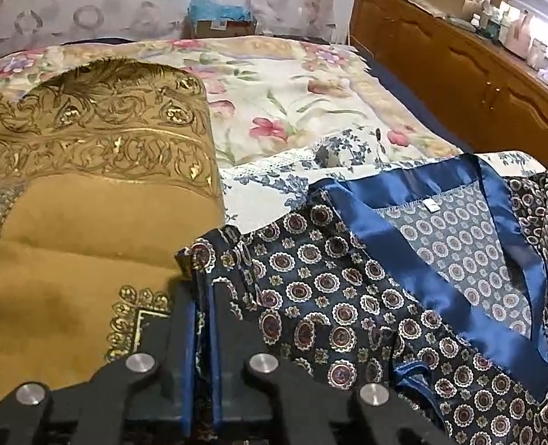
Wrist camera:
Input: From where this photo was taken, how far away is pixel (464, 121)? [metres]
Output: Roughly 1.39 meters.
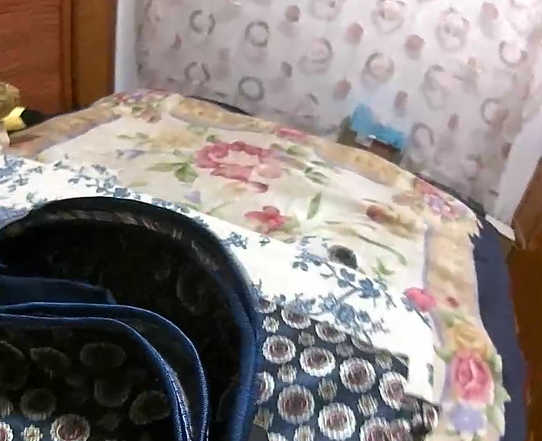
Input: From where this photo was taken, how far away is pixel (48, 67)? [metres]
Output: Roughly 1.04 meters.
